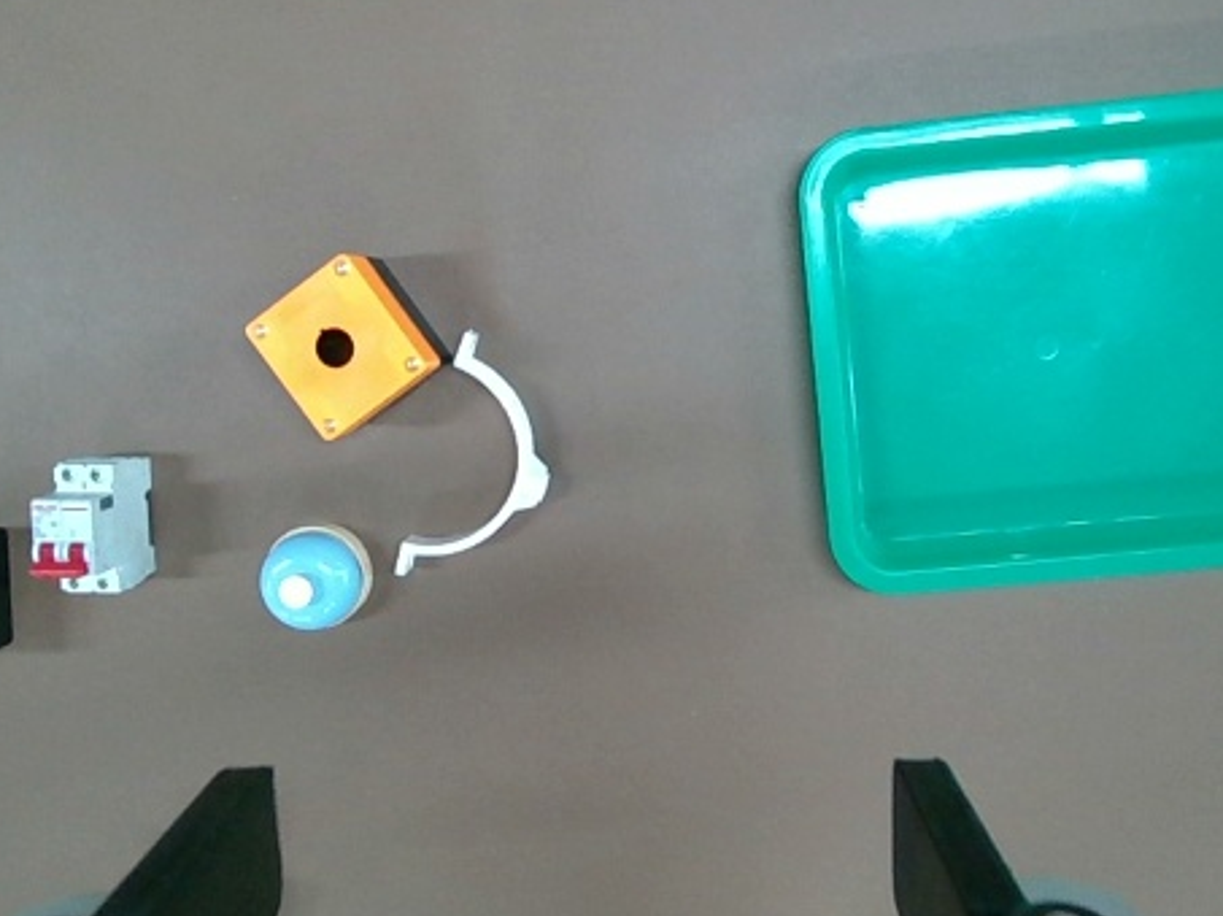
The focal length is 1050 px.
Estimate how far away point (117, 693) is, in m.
0.665
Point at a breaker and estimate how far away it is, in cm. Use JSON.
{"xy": [93, 539], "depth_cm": 58.8}
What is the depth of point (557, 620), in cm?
64.2
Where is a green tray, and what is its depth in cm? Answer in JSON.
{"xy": [1119, 331], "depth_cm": 60.3}
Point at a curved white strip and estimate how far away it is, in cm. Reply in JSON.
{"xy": [530, 485], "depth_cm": 61.5}
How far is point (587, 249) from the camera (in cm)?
61.7
